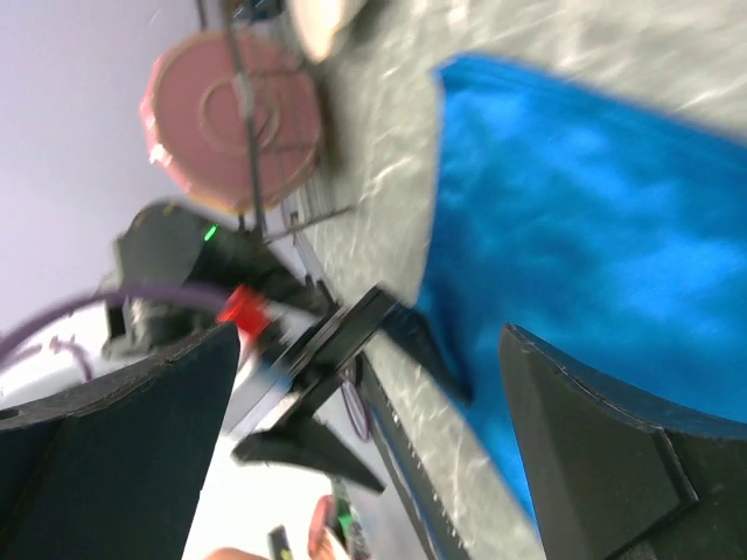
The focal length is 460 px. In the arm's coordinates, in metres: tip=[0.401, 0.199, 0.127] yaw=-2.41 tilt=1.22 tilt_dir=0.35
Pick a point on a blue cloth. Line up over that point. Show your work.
Blue cloth: pixel (590, 222)
Going straight down, the gripper lands at: (631, 272)
Error right in the image ≈ -0.026 m
Error up in the image ≈ 0.011 m
Image right, in the arm's axes = (cos(yaw), sin(yaw)) = (cos(-2.41), sin(-2.41)) = (-0.744, -0.668)
Image up, in the arm's axes = (-sin(yaw), cos(yaw)) = (0.668, -0.744)
Move = error right * image right + error up * image up = -0.026 * (-0.744, -0.668) + 0.011 * (0.668, -0.744) = (0.027, 0.009) m
Target = tip + move = (0.401, 0.199) + (0.027, 0.009) = (0.428, 0.208) m
Length of the move = sqrt(0.027^2 + 0.009^2) = 0.028 m
Lined up to begin with (within 0.02 m)? 0.028 >= 0.02, so no
